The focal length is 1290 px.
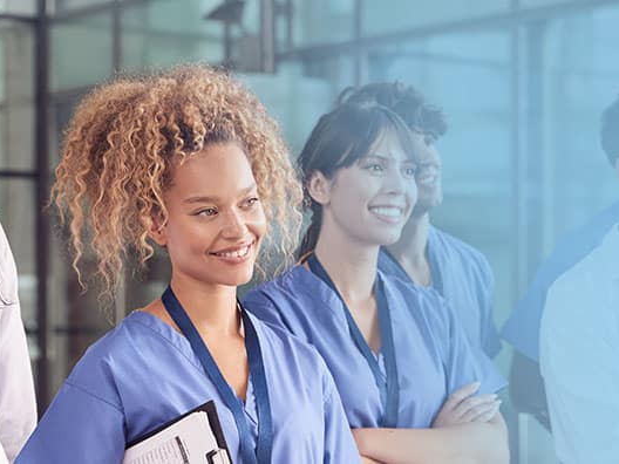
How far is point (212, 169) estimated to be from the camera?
212cm

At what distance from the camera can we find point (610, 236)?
9.92ft

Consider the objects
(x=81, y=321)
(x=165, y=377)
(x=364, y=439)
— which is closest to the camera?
(x=165, y=377)

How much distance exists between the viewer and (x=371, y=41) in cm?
367

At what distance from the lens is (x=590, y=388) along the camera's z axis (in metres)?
3.03

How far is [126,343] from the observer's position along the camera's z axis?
2.09m

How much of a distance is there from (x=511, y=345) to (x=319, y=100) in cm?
98

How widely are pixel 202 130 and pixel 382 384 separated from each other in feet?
4.20

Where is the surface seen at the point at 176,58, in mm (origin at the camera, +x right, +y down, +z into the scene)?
(-570, -748, 5566)

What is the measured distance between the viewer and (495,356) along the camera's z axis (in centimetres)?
327

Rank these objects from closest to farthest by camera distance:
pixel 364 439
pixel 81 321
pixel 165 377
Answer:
pixel 165 377 → pixel 364 439 → pixel 81 321

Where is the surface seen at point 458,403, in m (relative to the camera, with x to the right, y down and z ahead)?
(0.38, 0.44, 3.29)

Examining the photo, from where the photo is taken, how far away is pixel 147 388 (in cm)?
203

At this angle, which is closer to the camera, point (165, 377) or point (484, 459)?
point (165, 377)

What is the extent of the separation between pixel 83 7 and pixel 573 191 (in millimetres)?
4245

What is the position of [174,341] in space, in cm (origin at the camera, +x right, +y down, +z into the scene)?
(-22, 18, 209)

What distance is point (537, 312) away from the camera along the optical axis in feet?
10.5

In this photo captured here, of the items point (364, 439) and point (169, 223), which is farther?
point (364, 439)

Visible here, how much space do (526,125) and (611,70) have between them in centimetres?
28

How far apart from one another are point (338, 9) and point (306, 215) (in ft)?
2.49

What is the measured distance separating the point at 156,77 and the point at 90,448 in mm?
672

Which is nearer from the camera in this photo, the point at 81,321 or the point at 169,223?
the point at 169,223

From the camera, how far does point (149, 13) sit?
5892 millimetres
